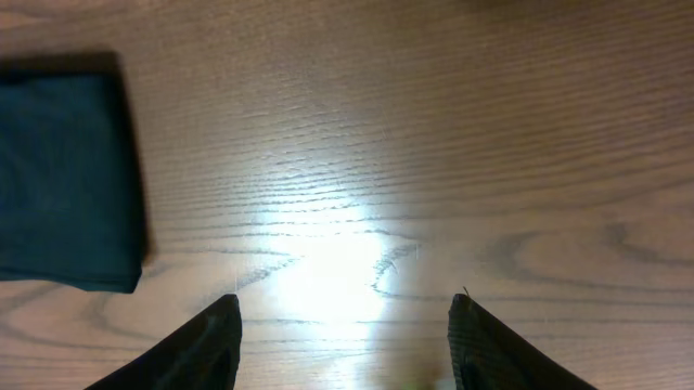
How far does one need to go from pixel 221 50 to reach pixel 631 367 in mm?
378

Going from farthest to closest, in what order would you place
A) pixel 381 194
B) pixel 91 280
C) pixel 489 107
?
pixel 91 280 → pixel 381 194 → pixel 489 107

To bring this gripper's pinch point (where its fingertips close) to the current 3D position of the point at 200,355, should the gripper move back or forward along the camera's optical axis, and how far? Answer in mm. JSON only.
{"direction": "back", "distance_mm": 20}

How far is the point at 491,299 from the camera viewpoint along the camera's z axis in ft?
0.856

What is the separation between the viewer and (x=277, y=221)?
0.827 feet

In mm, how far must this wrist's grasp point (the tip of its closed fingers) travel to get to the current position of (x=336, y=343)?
212

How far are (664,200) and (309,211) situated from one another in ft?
0.761

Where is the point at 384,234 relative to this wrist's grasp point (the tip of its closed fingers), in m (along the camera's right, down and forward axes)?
(0.029, -0.006, 0.154)

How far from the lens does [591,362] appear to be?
274mm

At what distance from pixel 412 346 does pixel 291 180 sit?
16.6 cm

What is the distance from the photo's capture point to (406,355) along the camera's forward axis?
286 mm

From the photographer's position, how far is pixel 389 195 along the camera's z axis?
23.8 cm

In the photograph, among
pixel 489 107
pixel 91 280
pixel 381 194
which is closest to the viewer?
pixel 489 107

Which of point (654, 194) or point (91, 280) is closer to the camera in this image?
point (654, 194)

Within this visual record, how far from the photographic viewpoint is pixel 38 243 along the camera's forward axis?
0.264m

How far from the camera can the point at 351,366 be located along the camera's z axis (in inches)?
11.63

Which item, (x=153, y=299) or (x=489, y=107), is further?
(x=153, y=299)

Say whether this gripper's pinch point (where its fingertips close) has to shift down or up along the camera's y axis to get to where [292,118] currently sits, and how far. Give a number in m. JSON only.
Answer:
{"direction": "up", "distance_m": 0.083}

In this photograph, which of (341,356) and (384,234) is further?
(341,356)

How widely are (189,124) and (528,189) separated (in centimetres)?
22.7

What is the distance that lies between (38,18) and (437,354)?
36.2 centimetres

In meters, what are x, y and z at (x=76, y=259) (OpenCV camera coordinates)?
(-0.204, 0.050, 0.266)

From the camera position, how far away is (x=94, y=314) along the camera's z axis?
298 mm

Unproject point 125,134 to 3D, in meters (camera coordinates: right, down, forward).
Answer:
(-0.148, -0.040, 0.236)

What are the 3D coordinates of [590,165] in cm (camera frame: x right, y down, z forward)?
(15.6, -1.8, 22.0)

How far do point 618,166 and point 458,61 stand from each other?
0.403ft

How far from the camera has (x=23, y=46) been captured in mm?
221
